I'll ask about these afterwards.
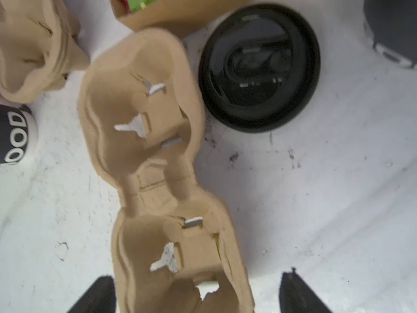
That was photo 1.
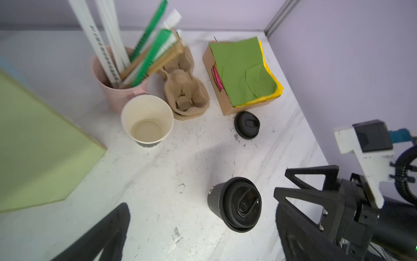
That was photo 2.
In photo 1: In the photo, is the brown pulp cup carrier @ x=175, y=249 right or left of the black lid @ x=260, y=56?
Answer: left
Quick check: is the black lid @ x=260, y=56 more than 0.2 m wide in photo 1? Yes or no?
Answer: no
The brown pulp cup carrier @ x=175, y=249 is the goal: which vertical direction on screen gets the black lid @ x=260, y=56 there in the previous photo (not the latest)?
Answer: down
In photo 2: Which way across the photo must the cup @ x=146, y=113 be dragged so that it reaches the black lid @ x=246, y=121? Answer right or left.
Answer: right
